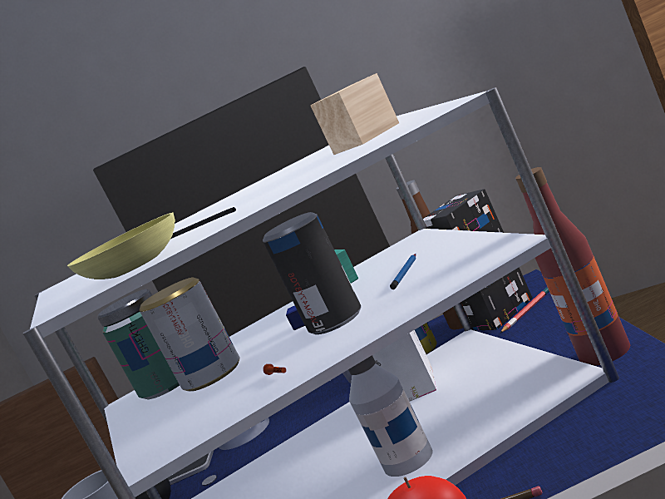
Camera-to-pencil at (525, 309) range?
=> 1163 millimeters
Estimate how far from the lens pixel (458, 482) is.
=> 823 millimeters
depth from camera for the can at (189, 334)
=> 883 millimeters
